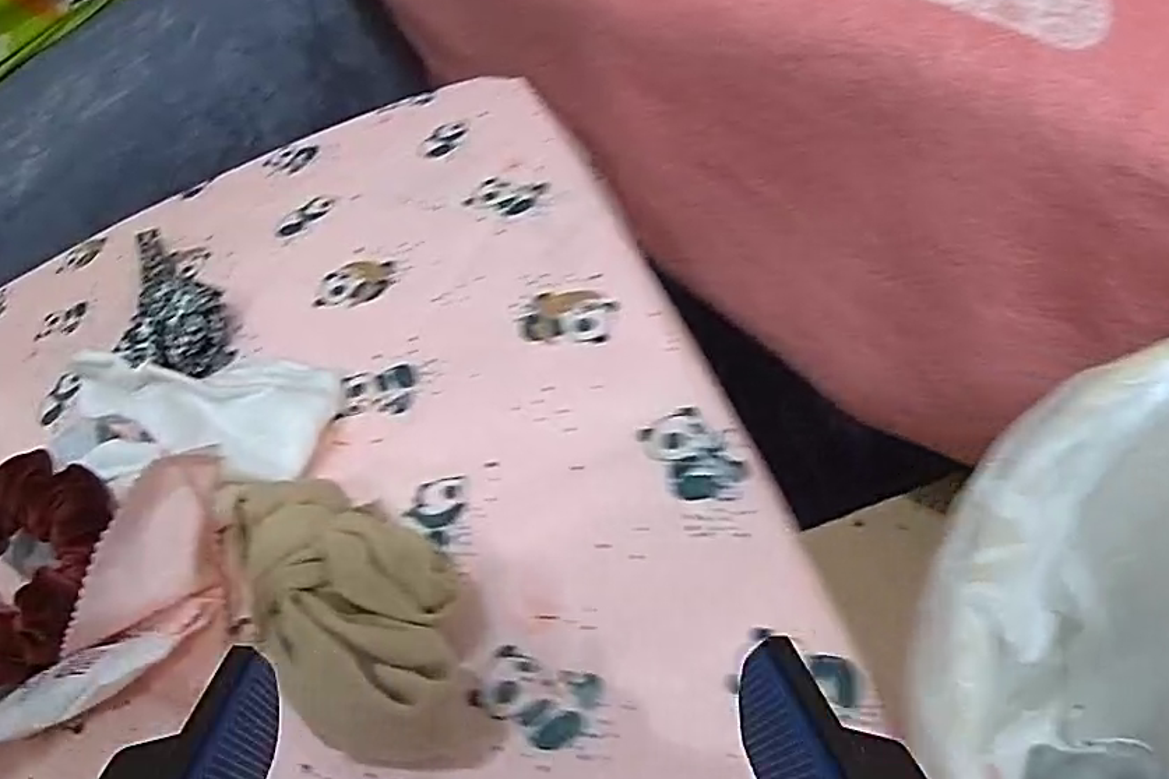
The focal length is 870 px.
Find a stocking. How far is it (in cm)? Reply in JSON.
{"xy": [362, 614], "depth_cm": 22.2}
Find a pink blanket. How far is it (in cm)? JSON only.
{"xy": [990, 70], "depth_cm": 28.4}
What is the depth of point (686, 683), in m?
0.217
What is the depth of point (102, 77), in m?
0.701
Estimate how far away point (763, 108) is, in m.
0.387
